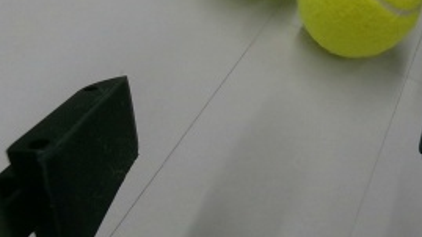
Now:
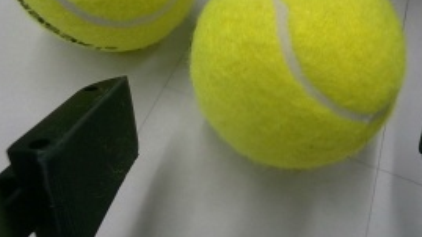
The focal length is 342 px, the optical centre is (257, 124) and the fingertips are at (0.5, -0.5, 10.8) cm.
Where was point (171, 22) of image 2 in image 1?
out of view
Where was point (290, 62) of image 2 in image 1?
out of view
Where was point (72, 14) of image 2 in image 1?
out of view
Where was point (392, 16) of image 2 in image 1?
out of view
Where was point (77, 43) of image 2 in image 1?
out of view
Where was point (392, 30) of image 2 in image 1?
out of view
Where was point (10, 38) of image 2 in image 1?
out of view
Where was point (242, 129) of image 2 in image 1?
[329, 15]
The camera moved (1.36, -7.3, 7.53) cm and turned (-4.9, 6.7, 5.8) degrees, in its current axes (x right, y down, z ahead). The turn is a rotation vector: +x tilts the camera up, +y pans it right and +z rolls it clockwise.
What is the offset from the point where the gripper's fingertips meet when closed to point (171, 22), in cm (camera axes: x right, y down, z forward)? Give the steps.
Match in image 1: out of view, so can't triangulate
Depth ≈ 12.4 cm
Right of the camera = (x - centre x) * depth / focal length = (171 - 257) * 12.4 / 342 = -3.1 cm
Down from the camera = (y - centre y) * depth / focal length = (22 - 124) * 12.4 / 342 = -3.7 cm
From the fingertips = (right, down, depth) - fingertips = (-3.1, -3.7, 12.4) - (0.5, -0.5, 10.8) = (-3.6, -3.2, 1.6) cm
If I closed now, would that point be between the fingertips? no
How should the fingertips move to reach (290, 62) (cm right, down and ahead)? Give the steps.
Match in image 1: out of view, so can't triangulate
Depth ≈ 8.2 cm
Right of the camera = (x - centre x) * depth / focal length = (290 - 257) * 8.2 / 342 = 0.8 cm
Down from the camera = (y - centre y) * depth / focal length = (62 - 124) * 8.2 / 342 = -1.5 cm
From the fingertips = (right, down, depth) - fingertips = (0.8, -1.5, 8.2) - (0.5, -0.5, 10.8) = (0.3, -1.0, -2.6) cm
If I closed now, would that point be between the fingertips? maybe
